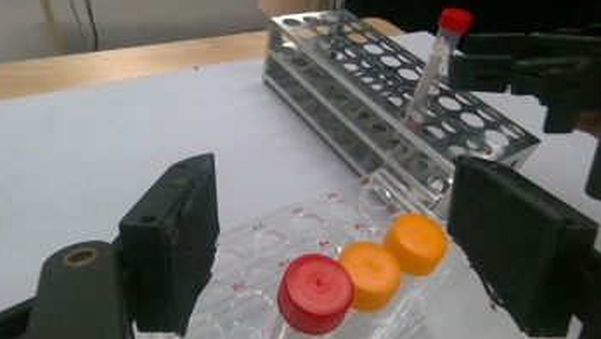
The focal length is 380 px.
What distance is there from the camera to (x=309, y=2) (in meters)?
1.803

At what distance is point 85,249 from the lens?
0.067m

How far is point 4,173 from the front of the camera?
0.267 m

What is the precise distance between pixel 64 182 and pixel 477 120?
0.315 m

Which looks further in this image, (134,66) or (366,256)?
(134,66)

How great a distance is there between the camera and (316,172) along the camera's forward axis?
32.9 centimetres

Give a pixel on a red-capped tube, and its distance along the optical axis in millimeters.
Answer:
(316, 293), 104 millimeters

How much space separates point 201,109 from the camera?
36.4cm

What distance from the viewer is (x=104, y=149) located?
0.303 meters

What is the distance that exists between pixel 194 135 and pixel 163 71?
144 millimetres

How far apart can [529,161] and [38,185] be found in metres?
0.450

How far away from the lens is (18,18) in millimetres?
1800

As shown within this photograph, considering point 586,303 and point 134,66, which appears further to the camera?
point 134,66

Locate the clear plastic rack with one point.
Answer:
(274, 236)

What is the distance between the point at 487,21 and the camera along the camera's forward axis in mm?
1101

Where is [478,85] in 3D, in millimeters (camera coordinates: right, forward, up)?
(118, 250, 56)

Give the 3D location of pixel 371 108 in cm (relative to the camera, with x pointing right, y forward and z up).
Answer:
(5.7, 30.7, 5.0)

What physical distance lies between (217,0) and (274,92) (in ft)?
7.308

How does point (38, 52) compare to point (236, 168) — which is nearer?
point (236, 168)
